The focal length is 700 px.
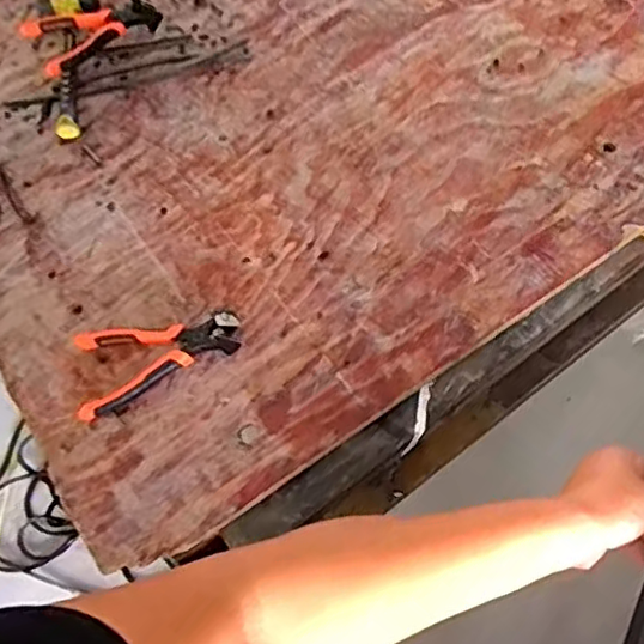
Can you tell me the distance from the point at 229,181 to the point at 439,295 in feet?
0.988

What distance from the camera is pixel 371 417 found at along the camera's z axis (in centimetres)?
71.4

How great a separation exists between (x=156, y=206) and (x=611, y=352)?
1067mm

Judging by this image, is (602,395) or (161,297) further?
(602,395)

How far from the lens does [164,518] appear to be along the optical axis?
2.288 ft

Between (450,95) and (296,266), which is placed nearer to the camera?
(296,266)

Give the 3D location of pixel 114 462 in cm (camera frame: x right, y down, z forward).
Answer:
(-19.6, 13.7, 73.1)

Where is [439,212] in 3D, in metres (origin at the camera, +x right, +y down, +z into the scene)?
(0.141, -0.129, 0.815)

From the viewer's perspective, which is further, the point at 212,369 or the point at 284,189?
the point at 284,189

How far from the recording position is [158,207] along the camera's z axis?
34.52 inches

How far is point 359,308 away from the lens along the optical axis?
0.768 meters

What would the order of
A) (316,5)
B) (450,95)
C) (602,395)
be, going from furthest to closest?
1. (602,395)
2. (316,5)
3. (450,95)

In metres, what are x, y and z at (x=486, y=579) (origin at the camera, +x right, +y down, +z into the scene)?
(0.104, 0.161, 0.428)

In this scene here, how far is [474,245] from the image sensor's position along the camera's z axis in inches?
30.93

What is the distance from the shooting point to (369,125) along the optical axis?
892mm

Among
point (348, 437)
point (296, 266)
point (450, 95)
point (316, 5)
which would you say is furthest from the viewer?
point (316, 5)

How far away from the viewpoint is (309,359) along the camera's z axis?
0.750m

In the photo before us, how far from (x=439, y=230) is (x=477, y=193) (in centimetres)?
6.9

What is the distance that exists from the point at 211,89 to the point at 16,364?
16.51 inches

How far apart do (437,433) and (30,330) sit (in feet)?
1.562

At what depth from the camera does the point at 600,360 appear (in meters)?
1.498

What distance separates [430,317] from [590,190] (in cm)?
25.3

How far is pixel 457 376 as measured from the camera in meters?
0.731
